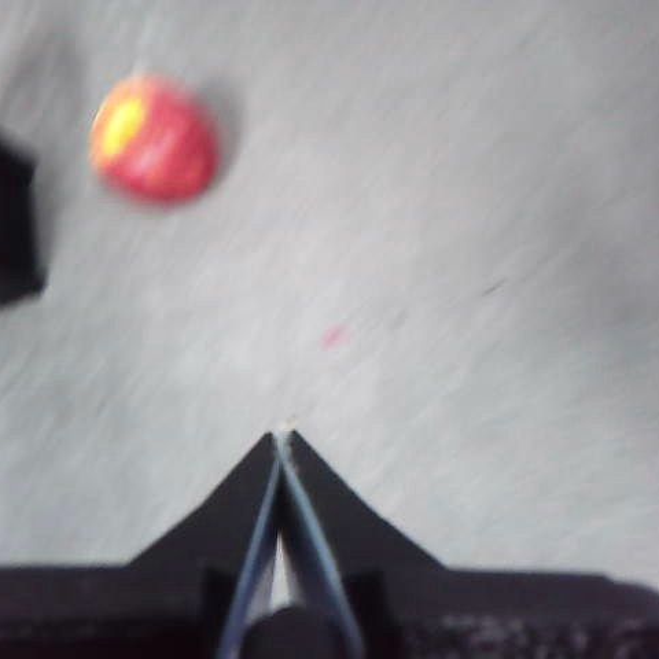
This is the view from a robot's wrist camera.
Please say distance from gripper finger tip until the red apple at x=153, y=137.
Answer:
About 27.2 centimeters from the red apple at x=153, y=137.
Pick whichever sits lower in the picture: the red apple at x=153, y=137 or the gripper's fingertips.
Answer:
The gripper's fingertips are lower in the picture.
